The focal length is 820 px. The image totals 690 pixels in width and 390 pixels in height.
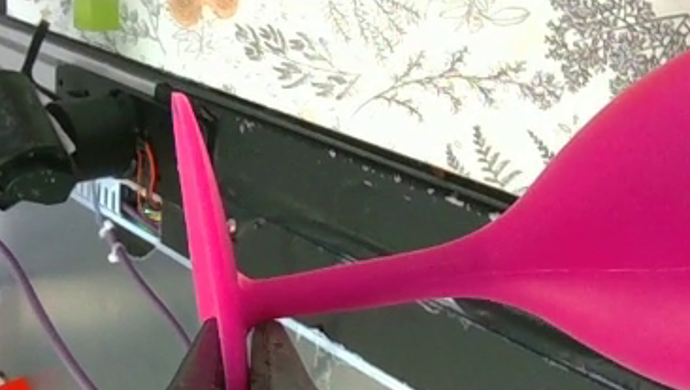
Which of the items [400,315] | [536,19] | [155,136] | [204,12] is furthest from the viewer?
[155,136]

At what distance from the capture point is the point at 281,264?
540 mm

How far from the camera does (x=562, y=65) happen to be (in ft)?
1.302

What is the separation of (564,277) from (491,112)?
0.302 m

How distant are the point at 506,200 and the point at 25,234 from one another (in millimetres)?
535

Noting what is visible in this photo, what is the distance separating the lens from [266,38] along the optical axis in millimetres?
518

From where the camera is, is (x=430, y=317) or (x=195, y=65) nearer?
(x=430, y=317)

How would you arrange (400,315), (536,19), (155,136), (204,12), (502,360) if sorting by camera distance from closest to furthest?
(536,19) < (502,360) < (400,315) < (204,12) < (155,136)

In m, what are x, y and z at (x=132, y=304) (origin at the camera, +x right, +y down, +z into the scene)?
(-0.181, 0.093, 0.674)

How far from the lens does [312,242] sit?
521 millimetres

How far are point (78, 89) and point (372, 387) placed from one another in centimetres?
34.6

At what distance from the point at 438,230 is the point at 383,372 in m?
0.101

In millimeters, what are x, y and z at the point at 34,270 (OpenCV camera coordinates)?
(-311, 75, 785)

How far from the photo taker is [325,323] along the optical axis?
1.720 feet

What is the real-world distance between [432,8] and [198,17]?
0.191 meters

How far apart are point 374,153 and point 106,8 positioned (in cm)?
26.1

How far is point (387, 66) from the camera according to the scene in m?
0.462

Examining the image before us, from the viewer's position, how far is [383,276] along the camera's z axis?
13.2 cm

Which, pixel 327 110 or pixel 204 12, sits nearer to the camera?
pixel 327 110

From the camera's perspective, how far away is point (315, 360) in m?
0.538

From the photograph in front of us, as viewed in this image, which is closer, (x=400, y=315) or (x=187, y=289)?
(x=400, y=315)

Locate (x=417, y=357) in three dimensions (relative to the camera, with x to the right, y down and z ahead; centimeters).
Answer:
(4.1, 9.5, 48.0)

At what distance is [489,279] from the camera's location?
0.134 meters
